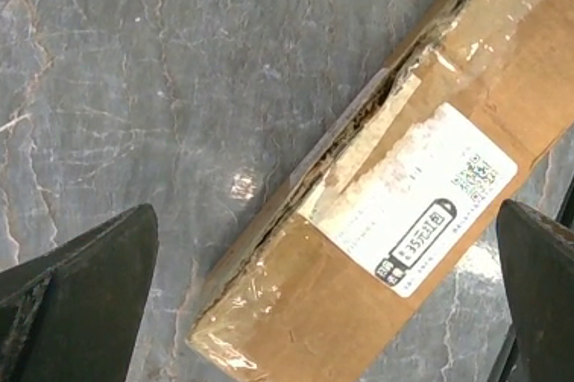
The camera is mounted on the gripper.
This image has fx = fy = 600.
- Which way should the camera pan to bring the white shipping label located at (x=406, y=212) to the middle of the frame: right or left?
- Right
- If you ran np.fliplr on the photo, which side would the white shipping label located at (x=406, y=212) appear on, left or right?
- Left
